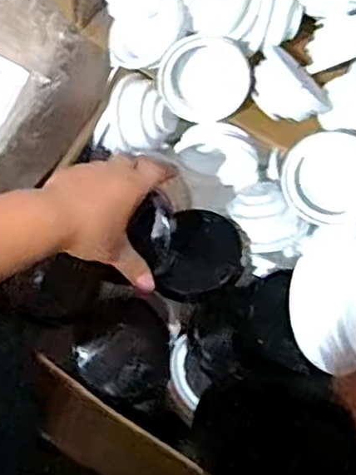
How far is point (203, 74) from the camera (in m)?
0.604
